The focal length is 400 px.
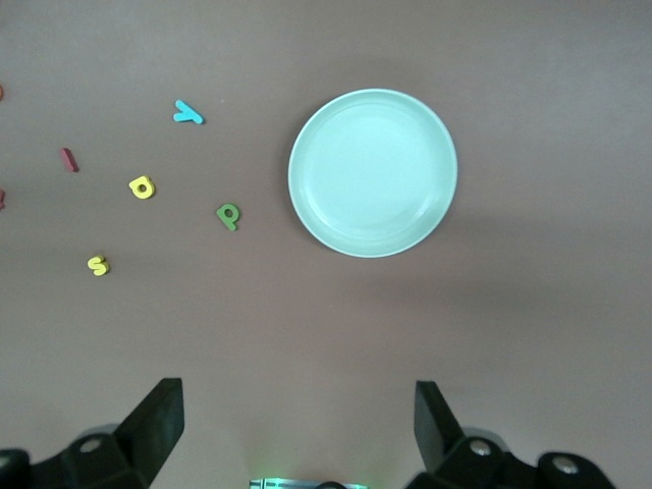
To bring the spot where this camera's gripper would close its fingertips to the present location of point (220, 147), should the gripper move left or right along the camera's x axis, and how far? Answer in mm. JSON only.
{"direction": "left", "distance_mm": 120}

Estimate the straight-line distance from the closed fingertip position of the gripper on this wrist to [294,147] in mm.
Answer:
339

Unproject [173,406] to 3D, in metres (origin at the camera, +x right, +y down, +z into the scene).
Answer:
(-0.056, 0.058, 0.142)

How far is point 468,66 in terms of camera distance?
451mm

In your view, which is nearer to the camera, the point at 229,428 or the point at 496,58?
the point at 496,58

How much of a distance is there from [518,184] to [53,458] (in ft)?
1.691

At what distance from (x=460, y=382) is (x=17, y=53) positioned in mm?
704

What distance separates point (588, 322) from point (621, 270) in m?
0.084

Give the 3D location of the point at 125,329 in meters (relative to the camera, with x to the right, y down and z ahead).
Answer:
(-0.285, 0.117, 0.551)

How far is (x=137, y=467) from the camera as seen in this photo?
0.378 feet

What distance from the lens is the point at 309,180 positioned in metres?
0.481

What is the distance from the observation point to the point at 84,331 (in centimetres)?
55.1

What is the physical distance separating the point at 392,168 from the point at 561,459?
41.2cm

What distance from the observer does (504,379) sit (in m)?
0.582

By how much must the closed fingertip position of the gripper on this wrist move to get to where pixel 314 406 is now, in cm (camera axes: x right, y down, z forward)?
(-1.1, 18.3, 42.9)

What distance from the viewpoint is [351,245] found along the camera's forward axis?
49.9 centimetres

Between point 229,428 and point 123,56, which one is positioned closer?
point 123,56

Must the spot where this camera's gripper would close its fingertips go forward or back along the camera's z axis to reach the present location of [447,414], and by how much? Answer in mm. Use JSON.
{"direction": "back", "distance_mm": 42}

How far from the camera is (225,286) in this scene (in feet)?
1.747

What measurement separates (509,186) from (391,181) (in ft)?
0.495

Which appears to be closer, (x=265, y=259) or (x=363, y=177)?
(x=363, y=177)

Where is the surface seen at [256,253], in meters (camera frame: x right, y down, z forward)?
(-0.095, 0.009, 0.518)

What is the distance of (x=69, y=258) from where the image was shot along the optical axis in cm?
51.7

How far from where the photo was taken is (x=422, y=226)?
0.492 metres

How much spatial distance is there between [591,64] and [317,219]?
0.366m
